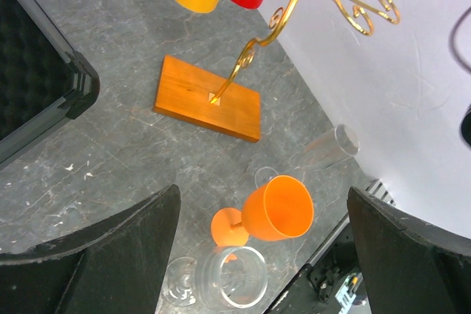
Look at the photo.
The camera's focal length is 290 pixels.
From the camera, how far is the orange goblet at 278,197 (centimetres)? about 42.0 cm
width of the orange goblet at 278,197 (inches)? about 2.7 in
